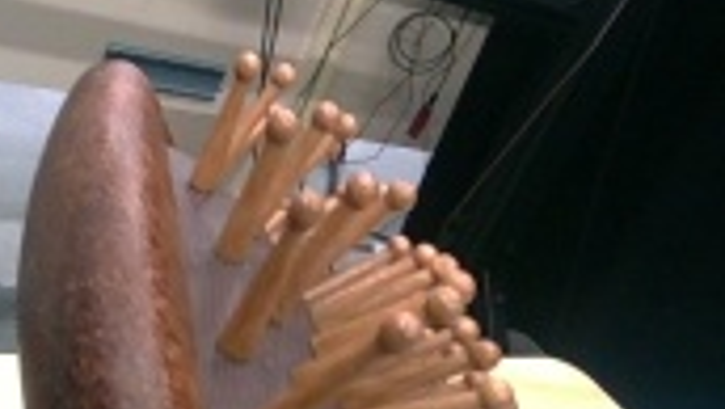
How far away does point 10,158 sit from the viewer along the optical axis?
1.756 m

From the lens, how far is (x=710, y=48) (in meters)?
1.421

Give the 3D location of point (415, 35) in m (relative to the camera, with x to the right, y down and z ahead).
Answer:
(0.084, -0.290, 1.626)

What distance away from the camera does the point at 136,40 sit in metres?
1.385

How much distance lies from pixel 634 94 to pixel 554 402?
954 millimetres

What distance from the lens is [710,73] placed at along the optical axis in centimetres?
143.9

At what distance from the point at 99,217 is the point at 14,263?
1.518m

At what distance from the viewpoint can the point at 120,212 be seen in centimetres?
6.5

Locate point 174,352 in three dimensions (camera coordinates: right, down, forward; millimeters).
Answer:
(-12, 10, 59)

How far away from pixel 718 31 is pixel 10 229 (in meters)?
1.172

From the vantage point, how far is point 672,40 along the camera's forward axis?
1387 millimetres

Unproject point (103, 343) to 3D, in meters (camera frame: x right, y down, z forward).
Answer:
(-0.017, 0.009, 0.059)

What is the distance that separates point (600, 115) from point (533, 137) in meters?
0.116

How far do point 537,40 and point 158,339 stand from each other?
1.353 meters

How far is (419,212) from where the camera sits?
1.466m

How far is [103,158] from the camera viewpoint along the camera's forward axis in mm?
70

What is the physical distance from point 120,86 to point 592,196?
145.5 cm

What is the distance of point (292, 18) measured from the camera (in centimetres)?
148.8
